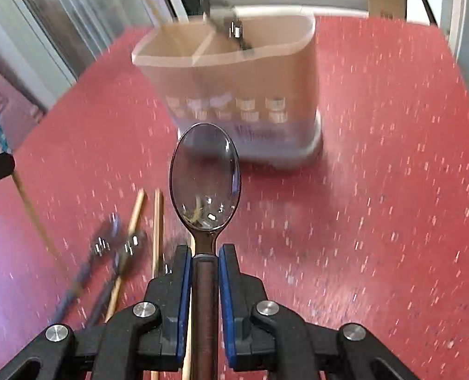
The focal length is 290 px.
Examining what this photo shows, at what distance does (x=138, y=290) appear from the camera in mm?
242

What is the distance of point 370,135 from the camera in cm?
27.8

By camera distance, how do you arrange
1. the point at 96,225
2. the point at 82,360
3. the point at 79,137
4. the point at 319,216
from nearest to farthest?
the point at 82,360
the point at 319,216
the point at 96,225
the point at 79,137

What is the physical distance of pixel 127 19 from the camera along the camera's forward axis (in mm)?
752

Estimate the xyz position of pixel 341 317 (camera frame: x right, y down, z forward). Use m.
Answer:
(0.083, 0.097, 0.192)

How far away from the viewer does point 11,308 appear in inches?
10.00

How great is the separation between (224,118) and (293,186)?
9.1 centimetres

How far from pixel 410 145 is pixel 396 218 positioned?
8.9 cm

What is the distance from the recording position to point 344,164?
0.876ft

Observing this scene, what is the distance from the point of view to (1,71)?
1.008m

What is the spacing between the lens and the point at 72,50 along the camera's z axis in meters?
0.942

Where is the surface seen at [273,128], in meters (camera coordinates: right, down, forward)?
(0.034, -0.053, 0.242)

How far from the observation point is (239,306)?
8.3cm

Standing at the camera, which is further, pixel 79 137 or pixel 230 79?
pixel 79 137

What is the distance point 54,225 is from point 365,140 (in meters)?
0.384

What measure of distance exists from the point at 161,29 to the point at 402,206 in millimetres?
283

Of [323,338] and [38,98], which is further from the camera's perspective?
[38,98]

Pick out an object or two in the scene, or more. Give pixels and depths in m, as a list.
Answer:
- dark utensil (228, 24): 0.224 m
- red speckled table (372, 215): 0.232 m
- dark brown handle (205, 353): 0.091 m
- divided holder (237, 89): 0.212 m
